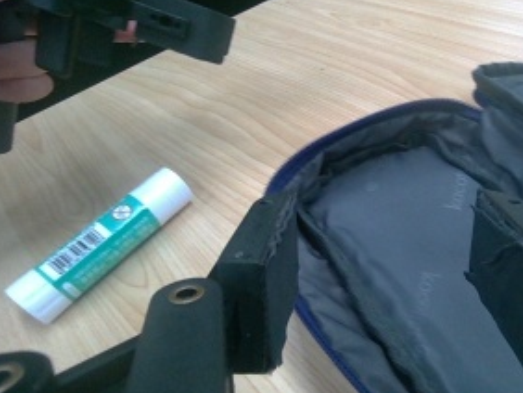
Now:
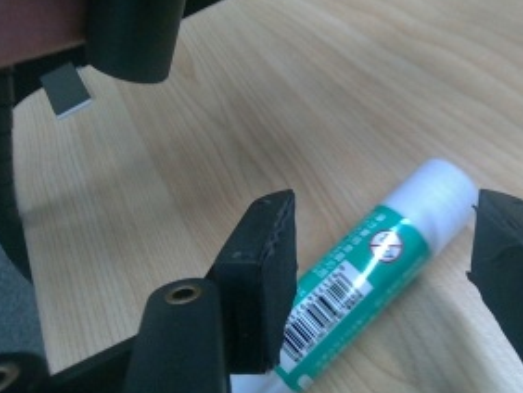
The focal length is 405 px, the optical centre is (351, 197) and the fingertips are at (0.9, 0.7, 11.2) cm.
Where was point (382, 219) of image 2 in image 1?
[123, 200]
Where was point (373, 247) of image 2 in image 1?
[114, 214]
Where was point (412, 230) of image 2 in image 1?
[139, 204]
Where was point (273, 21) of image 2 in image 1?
[104, 107]
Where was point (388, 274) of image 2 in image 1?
[122, 226]
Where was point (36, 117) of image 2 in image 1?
out of view
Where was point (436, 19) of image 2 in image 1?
[211, 94]
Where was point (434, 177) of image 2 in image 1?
[162, 177]
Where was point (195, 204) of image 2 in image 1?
[36, 235]
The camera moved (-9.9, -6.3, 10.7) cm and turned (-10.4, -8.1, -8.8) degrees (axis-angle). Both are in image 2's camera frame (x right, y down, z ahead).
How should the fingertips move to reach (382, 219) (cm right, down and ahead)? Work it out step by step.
Match in image 1: (123, 200)
Lens distortion: small
Corrected for the turn = (123, 200) rotated by (10.4, 8.1, 8.8) degrees = (197, 99)
Shift in x = 197 - 382 = -185 px
Pixels from centre = 197 - 351 = -154 px
Depth = (focal length · move right - pixels from centre · move ahead) / shift = (405 · (-9.9) - (-154) · 10.7) / (-185) = (-4009.5 - (-1647.8)) / (-185) = -2361.7 / (-185) = 12.8 cm
Right of the camera = (x - centre x) · depth / focal length = (382 - 351) · 12.8 / 405 = 1.0 cm
Down from the camera = (y - centre y) · depth / focal length = (219 - 197) · 12.8 / 405 = 0.7 cm
Offset = (right, down, depth) - fingertips = (1.0, 0.7, 12.8) - (0.9, 0.7, 11.2) = (0.1, 0.0, 1.6) cm
Between the fingers? maybe
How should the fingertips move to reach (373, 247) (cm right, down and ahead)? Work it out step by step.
Match in image 1: (114, 214)
Lens distortion: small
Corrected for the turn = (114, 214) rotated by (10.4, 8.1, 8.8) degrees = (188, 111)
Shift in x = 188 - 373 = -185 px
Pixels from centre = 188 - 351 = -163 px
Depth = (focal length · move right - pixels from centre · move ahead) / shift = (405 · (-9.9) - (-163) · 10.7) / (-185) = (-4009.5 - (-1744.1)) / (-185) = -2265.4 / (-185) = 12.2 cm
Right of the camera = (x - centre x) · depth / focal length = (373 - 351) · 12.2 / 405 = 0.7 cm
Down from the camera = (y - centre y) · depth / focal length = (247 - 197) · 12.2 / 405 = 1.5 cm
Offset = (right, down, depth) - fingertips = (0.7, 1.5, 12.2) - (0.9, 0.7, 11.2) = (-0.2, 0.8, 1.0) cm
Between the fingers? maybe
